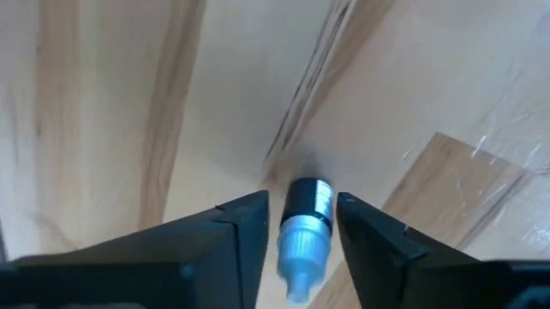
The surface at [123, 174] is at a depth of 132mm.
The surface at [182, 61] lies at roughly 102mm from the camera.
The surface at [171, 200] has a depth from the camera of 135mm.
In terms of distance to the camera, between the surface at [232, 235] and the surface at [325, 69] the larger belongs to the surface at [325, 69].
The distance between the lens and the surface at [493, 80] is 89mm.
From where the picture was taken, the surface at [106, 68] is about 108mm away.
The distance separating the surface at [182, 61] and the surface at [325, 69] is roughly 52mm.
